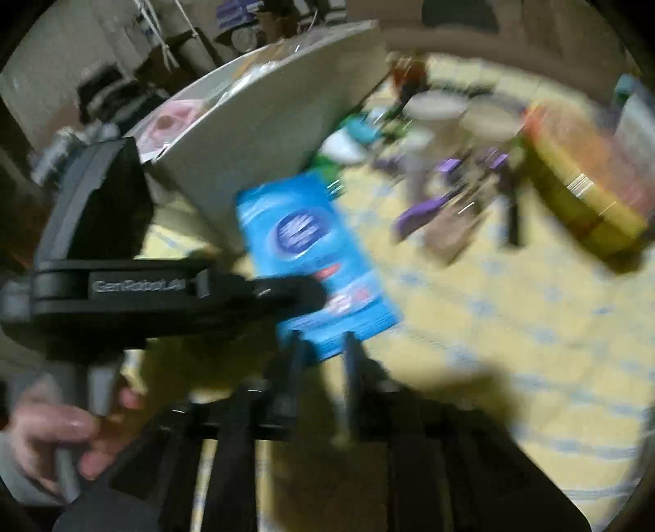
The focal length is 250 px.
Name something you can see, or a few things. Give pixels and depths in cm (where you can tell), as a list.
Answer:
- white box (262, 135): 16.6 cm
- tablecloth (471, 327): 11.6 cm
- yellow round container (581, 197)

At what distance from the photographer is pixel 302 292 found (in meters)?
0.124

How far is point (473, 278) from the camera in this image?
13.0 cm

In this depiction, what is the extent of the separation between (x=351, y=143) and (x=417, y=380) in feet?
0.603

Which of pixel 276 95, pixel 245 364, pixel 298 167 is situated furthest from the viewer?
pixel 298 167

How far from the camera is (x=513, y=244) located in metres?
0.126

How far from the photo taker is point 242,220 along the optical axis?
0.152 meters

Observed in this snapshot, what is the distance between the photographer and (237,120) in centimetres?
14.2

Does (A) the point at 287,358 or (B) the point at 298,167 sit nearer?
(A) the point at 287,358

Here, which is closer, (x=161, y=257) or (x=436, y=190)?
(x=436, y=190)

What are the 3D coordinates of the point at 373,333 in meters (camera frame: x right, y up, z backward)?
(0.027, -0.033, -0.129)

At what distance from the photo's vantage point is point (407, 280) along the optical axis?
141 mm

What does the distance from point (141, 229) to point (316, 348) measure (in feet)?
0.431

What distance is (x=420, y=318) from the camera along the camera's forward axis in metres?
0.128

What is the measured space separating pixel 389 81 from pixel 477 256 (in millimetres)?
333

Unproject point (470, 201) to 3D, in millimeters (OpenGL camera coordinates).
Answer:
(97, 46, -140)

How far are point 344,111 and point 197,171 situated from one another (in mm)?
204

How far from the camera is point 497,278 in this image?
125mm
